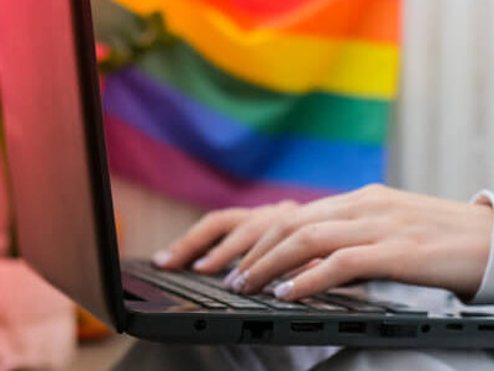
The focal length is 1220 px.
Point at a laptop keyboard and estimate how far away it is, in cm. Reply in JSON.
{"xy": [257, 302], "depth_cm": 53.9}
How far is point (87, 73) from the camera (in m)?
0.47
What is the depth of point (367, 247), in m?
0.55
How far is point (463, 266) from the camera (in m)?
0.55
